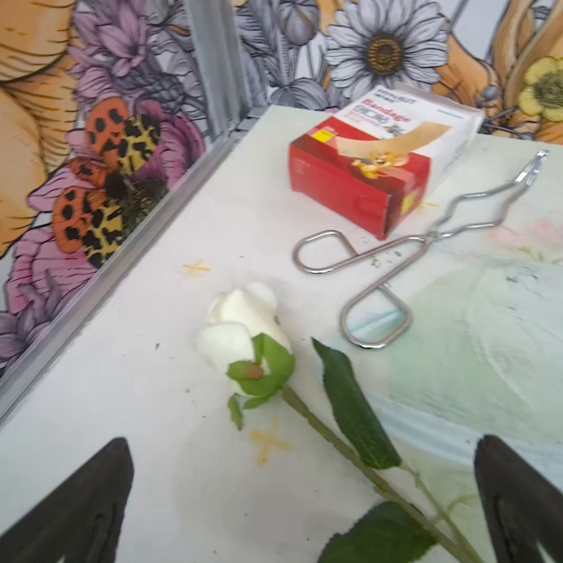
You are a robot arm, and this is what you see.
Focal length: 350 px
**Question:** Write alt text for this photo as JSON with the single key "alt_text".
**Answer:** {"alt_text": "A white rose, metal tongs and a red and white box on a pale tabletop beside floral-patterned panels"}

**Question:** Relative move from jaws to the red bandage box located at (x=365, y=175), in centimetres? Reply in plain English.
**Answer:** About 4.3 centimeters to the right, 2.3 centimeters up and 19.7 centimeters forward.

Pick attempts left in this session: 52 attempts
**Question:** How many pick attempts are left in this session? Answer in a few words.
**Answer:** 52 attempts

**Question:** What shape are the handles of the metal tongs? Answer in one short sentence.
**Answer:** The handles are bent into rounded, elongated loops.

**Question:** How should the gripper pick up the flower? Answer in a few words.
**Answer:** Gently, by the stem

